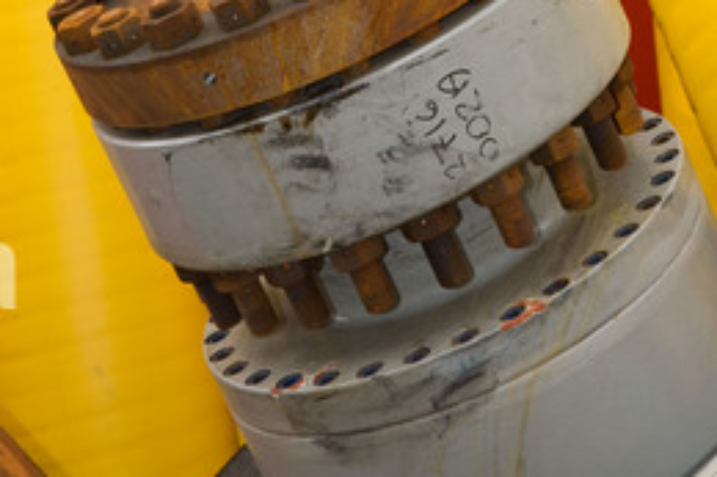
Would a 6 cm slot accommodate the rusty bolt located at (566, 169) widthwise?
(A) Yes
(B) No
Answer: A
